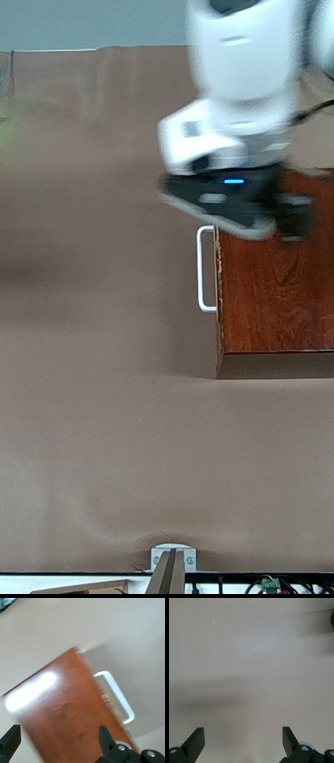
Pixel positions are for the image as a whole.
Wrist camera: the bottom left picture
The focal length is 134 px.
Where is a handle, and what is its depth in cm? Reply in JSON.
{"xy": [118, 699], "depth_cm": 52.8}
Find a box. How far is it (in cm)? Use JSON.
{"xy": [60, 712], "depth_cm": 35.5}
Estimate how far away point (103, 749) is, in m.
0.13
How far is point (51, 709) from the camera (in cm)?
36.0
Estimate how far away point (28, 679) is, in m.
0.37
